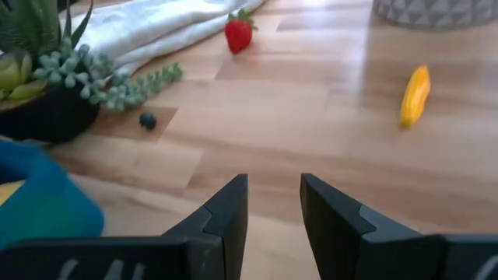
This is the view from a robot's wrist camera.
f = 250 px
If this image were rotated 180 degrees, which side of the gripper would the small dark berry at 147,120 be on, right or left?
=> right
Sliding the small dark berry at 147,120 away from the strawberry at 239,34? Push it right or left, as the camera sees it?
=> left
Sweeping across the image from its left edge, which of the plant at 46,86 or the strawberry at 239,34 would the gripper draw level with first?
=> the plant
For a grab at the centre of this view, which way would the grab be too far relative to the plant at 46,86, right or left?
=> right
